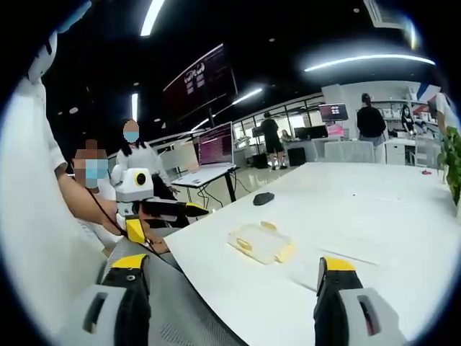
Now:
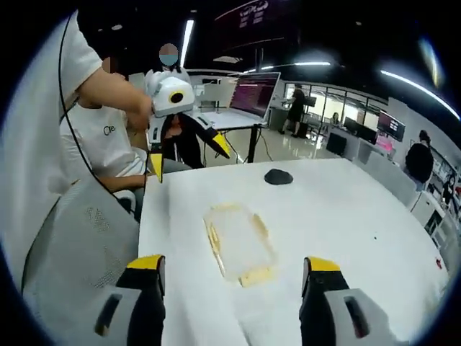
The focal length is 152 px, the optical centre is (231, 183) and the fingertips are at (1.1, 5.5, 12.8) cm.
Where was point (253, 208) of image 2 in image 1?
[258, 221]
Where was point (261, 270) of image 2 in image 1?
[286, 247]
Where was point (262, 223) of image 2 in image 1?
[269, 223]
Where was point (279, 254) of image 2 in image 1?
[291, 235]
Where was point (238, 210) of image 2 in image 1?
[248, 227]
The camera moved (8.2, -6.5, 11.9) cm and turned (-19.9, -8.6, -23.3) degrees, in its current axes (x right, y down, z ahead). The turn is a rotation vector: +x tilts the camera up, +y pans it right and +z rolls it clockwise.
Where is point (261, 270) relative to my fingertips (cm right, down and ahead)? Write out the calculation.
In image 1: (286, 247)
Lens distortion: large, but it mostly cancels out here
With the camera's turn undone = (286, 247) rotated by (19.9, 8.6, 23.3) degrees = (287, 213)
Disparity in y = 213 − 270 = -57 px
Pixels from centre = 213 − 183 = 30 px
Depth = (focal length × move down − pixels from centre × move ahead) ÷ disparity = (152 × (-6.5) − 30 × 11.9) ÷ (-57) = (-988 − 357) ÷ (-57) = -1345 ÷ (-57) = 23.6 cm
Right of the camera ≈ 5.2 cm
Down from the camera ≈ 15.5 cm
From the fingertips = (right, down, depth) − fingertips = (5.2, 15.5, 23.6) − (1.1, 5.5, 12.8) = (4.1, 10.0, 10.8) cm
Between the fingers? no
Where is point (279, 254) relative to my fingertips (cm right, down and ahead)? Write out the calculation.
In image 1: (291, 235)
Lens distortion: large, but it mostly cancels out here
With the camera's turn undone = (291, 235) rotated by (19.9, 8.6, 23.3) degrees = (297, 206)
Disparity in y = 206 − 254 = -48 px
Pixels from centre = 206 − 183 = 23 px
Depth = (focal length × move down − pixels from centre × move ahead) ÷ disparity = (152 × (-6.5) − 23 × 11.9) ÷ (-48) = (-988 − 273.7) ÷ (-48) = -1261.7 ÷ (-48) = 26.3 cm
Right of the camera ≈ 9.1 cm
Down from the camera ≈ 13.7 cm
From the fingertips = (right, down, depth) − fingertips = (9.1, 13.7, 26.3) − (1.1, 5.5, 12.8) = (8.0, 8.2, 13.5) cm
Between the fingers? no
